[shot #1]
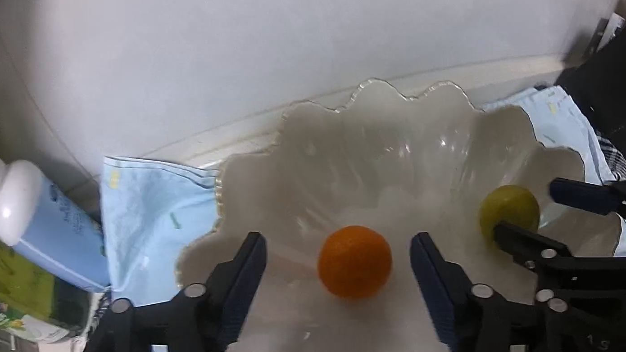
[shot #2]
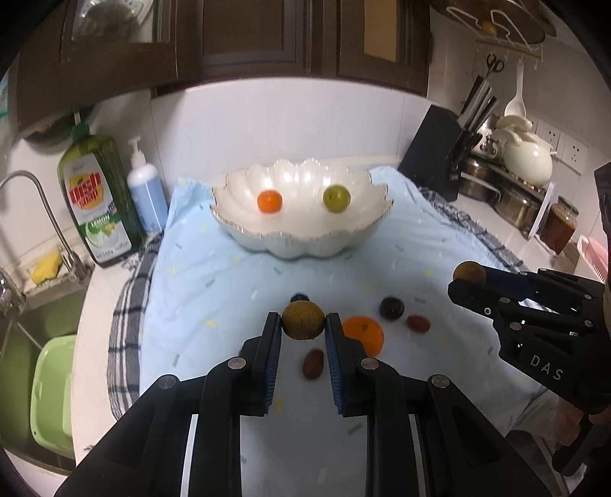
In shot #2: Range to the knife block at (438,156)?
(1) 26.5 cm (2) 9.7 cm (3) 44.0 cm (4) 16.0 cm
3
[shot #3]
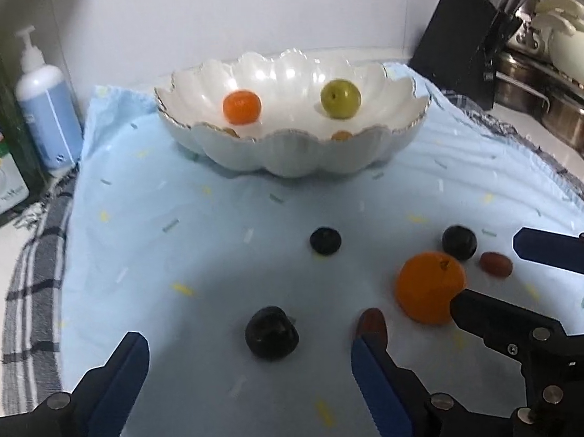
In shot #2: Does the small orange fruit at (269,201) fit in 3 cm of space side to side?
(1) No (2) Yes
1
